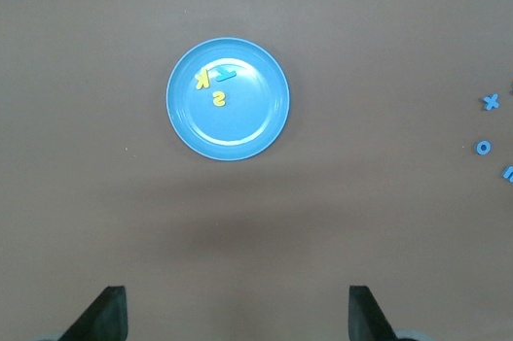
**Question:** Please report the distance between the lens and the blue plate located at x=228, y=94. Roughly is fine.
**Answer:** about 0.62 metres

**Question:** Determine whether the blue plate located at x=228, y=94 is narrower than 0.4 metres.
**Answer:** yep

